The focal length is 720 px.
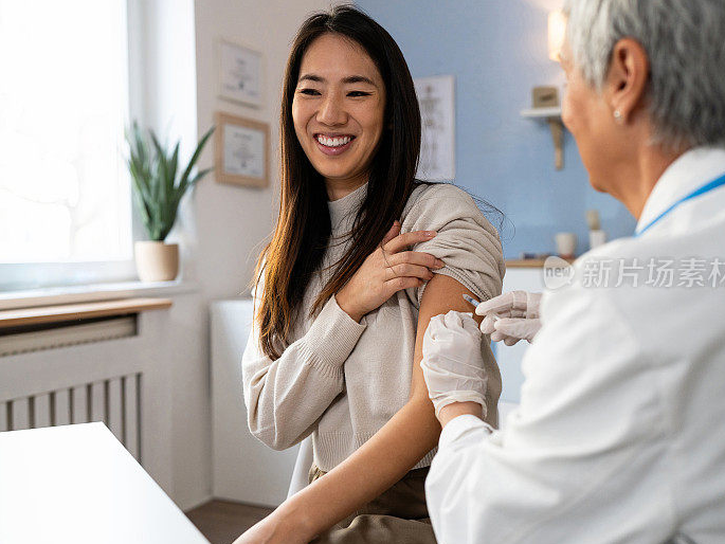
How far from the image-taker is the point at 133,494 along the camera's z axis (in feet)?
2.80

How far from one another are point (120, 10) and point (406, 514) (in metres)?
2.56

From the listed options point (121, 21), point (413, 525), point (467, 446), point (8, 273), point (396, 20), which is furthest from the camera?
point (396, 20)

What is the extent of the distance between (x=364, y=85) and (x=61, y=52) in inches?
73.1

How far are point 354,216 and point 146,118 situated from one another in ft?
6.38

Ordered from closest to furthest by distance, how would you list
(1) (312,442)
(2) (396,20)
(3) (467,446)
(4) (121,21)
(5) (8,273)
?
(3) (467,446)
(1) (312,442)
(5) (8,273)
(4) (121,21)
(2) (396,20)

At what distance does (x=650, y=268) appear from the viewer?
2.01 ft

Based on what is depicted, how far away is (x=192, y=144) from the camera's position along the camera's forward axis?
3.00 metres

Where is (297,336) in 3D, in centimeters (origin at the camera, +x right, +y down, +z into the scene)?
(-13, 13, 144)

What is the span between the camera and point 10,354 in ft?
7.23

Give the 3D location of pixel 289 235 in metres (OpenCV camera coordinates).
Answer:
(-0.15, -0.08, 1.49)

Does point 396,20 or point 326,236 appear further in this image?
point 396,20

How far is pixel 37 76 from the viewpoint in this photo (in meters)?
2.66

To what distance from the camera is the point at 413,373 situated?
1.23 metres

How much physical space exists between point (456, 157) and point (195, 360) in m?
1.88

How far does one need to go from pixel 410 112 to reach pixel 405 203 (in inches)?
7.0

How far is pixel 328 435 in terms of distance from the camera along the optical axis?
1333 mm

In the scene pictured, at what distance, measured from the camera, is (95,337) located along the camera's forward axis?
2486mm

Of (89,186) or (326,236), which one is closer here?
(326,236)

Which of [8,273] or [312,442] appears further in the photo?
[8,273]

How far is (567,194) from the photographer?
3.71m

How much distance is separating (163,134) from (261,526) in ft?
7.69

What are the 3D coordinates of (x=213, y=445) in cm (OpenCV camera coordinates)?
(-63, 73, 304)
